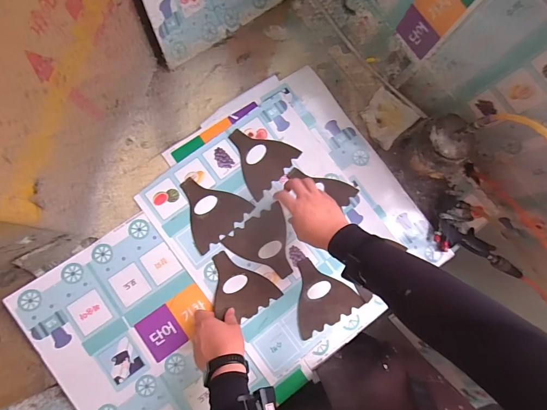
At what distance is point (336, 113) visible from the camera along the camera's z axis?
2.265 ft

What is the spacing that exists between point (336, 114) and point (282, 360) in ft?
1.703

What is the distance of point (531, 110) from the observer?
0.507m

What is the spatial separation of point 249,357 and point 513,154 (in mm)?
627

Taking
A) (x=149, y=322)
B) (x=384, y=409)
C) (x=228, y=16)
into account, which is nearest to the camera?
(x=384, y=409)

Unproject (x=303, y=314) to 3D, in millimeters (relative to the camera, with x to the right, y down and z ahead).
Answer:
(60, 216, 622)

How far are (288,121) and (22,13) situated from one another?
17.71 inches

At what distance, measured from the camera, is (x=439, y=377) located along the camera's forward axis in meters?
0.547

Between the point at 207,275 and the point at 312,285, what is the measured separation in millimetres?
209

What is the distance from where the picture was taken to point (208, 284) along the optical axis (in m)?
0.615

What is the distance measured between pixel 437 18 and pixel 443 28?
0.019 metres

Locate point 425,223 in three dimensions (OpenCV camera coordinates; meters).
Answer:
(0.318, 0.039, 0.658)

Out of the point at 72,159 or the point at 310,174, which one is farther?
the point at 310,174

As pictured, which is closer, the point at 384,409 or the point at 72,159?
the point at 384,409

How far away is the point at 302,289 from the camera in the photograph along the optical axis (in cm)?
62.9

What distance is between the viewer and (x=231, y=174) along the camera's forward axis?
647mm

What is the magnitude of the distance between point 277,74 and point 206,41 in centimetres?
16.7

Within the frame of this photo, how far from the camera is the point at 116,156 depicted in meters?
0.618

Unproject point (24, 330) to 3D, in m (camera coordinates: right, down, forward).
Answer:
(-0.457, 0.231, 0.576)

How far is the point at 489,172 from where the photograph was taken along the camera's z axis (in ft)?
2.157

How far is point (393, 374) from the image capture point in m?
0.534

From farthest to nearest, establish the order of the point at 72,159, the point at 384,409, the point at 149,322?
the point at 149,322
the point at 72,159
the point at 384,409

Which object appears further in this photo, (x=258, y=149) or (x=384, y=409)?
(x=258, y=149)
